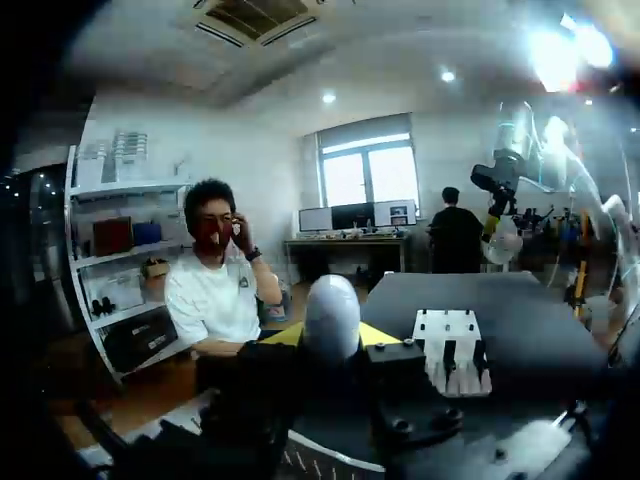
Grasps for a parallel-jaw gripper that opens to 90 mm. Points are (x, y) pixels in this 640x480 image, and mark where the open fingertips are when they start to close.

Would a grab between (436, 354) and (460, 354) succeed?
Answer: Yes

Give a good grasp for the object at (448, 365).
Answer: [[437, 359], [460, 357]]

